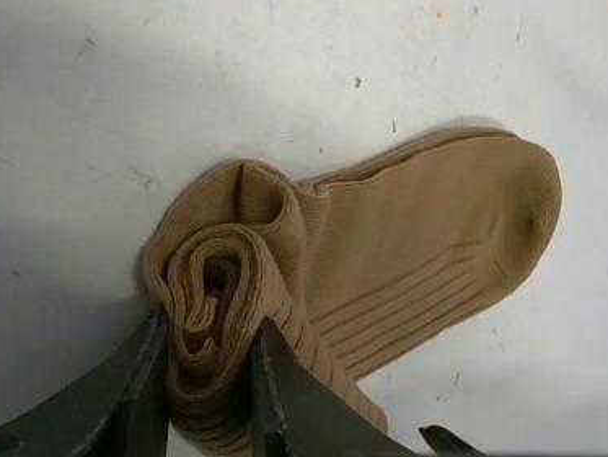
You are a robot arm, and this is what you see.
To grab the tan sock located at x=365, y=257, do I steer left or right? right
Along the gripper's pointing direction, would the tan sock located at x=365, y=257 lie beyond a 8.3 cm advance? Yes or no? no
